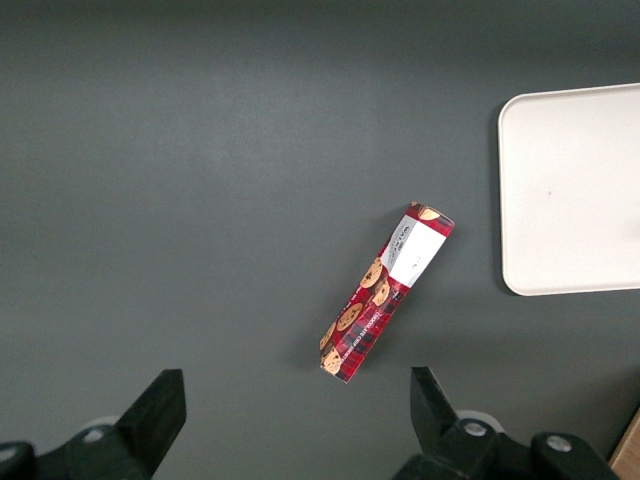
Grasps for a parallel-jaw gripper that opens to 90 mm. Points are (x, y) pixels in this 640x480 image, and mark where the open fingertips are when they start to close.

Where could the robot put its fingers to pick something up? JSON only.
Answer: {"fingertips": [[353, 290], [391, 337]]}

